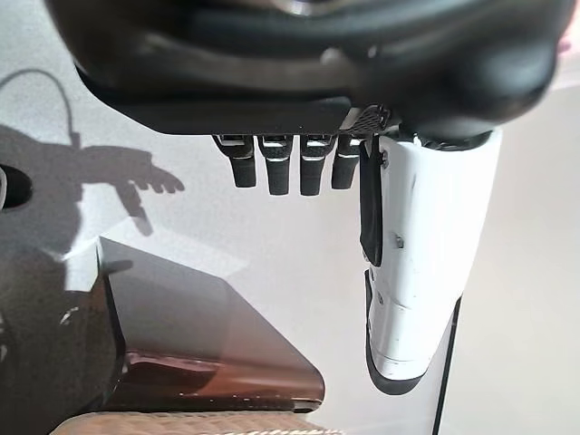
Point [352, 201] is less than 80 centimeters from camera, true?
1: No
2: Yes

1

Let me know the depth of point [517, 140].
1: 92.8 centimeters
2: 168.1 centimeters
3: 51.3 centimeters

2

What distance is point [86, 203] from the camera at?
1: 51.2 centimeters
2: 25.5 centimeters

1

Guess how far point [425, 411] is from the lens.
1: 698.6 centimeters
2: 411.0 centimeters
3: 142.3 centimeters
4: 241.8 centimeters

3

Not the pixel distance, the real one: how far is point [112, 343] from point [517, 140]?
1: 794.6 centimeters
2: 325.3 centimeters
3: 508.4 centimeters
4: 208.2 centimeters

4

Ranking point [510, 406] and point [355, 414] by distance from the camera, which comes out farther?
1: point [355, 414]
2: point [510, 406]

2

